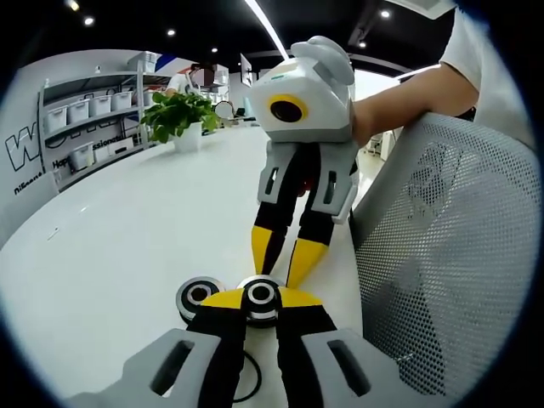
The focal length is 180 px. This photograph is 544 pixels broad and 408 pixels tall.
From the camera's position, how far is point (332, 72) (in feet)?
0.305

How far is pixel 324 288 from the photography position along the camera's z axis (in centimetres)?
14.6

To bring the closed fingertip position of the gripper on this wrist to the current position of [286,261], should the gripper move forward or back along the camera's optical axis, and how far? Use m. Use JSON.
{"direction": "forward", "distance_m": 0.063}

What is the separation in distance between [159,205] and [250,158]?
1.067 feet

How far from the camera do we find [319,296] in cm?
13.9

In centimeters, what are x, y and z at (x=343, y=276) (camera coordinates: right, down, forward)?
(7.3, 6.7, 15.5)

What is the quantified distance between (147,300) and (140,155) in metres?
1.061

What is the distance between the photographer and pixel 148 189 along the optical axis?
35.9 cm

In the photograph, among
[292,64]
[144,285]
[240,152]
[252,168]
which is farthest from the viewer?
[240,152]

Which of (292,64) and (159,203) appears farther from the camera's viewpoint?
(159,203)

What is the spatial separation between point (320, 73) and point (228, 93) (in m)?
5.247

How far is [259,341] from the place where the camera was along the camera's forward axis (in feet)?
0.345

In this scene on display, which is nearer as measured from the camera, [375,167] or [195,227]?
[195,227]

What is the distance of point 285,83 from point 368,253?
0.665 ft

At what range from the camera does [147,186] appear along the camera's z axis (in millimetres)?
378

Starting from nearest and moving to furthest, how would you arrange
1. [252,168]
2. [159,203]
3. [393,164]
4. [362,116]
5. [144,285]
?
[144,285]
[362,116]
[393,164]
[159,203]
[252,168]

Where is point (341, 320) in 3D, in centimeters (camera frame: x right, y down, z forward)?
(5.8, 9.0, 11.6)

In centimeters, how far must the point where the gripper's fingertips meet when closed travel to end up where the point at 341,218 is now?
7.2

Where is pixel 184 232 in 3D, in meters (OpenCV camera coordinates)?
(-0.113, 0.033, 0.219)

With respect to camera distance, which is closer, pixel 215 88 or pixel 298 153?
pixel 298 153

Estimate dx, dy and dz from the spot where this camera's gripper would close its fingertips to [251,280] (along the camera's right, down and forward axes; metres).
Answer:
(-0.018, 0.000, 0.020)

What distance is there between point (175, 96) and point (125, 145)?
1996mm

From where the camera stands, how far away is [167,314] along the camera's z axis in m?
0.116

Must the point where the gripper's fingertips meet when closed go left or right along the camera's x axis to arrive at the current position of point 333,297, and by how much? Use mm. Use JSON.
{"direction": "right", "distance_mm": 53}

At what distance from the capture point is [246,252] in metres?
0.191

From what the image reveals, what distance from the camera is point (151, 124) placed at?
1.984ft

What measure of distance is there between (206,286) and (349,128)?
6.44 inches
